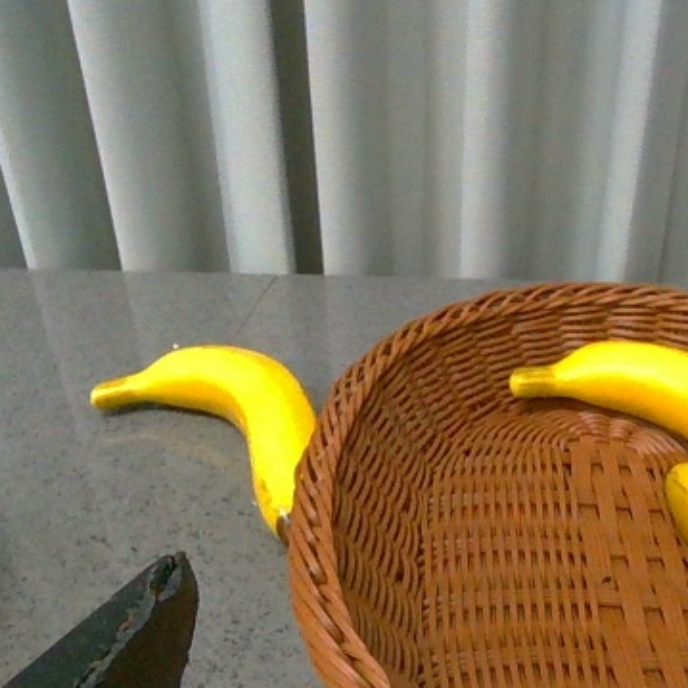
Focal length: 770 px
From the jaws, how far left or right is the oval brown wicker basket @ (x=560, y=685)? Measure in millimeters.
It's 41 millimeters to the right.
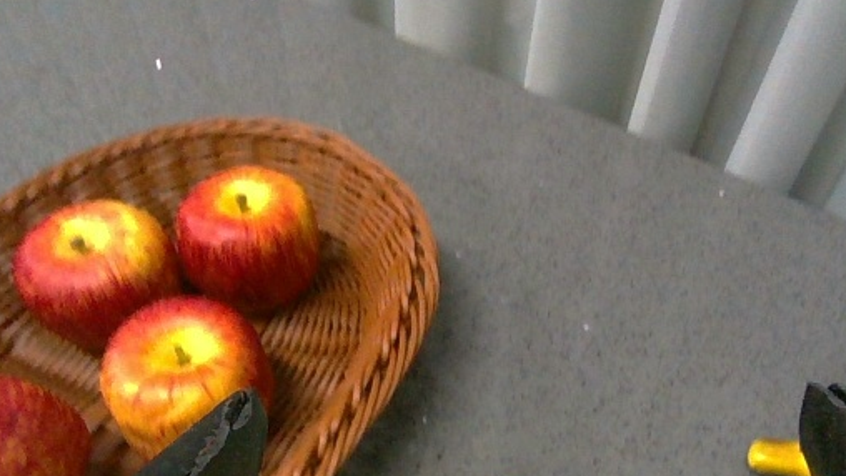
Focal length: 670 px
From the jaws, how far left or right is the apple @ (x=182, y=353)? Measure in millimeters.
It's 123 millimeters to the left.
